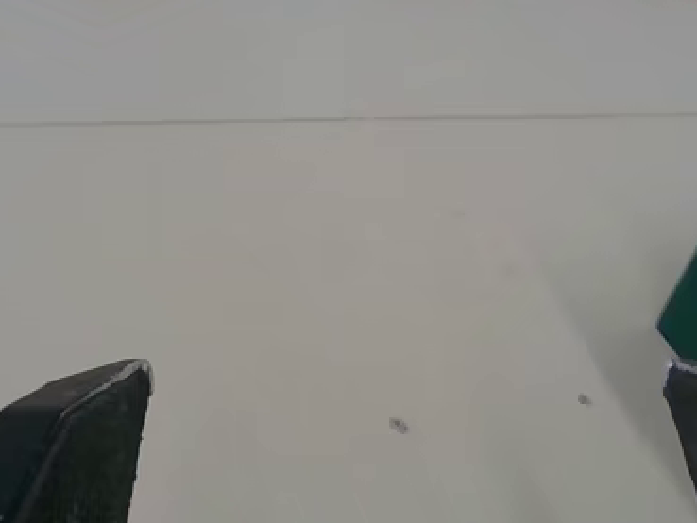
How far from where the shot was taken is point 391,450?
211 mm

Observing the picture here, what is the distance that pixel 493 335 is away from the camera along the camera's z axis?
25.6 centimetres

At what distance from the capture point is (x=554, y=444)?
221mm

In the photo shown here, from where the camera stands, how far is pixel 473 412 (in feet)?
0.74

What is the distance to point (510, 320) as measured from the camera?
0.26m

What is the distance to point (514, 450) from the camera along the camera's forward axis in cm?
21.7

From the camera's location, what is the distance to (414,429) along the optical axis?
21.8 centimetres

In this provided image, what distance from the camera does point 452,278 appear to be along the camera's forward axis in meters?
0.28

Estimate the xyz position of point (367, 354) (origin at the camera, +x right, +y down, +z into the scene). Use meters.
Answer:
(0.006, 0.030, 0.241)

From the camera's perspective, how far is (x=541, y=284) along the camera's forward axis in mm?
281

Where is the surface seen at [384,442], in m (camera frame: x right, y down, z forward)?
(0.010, 0.053, 0.213)
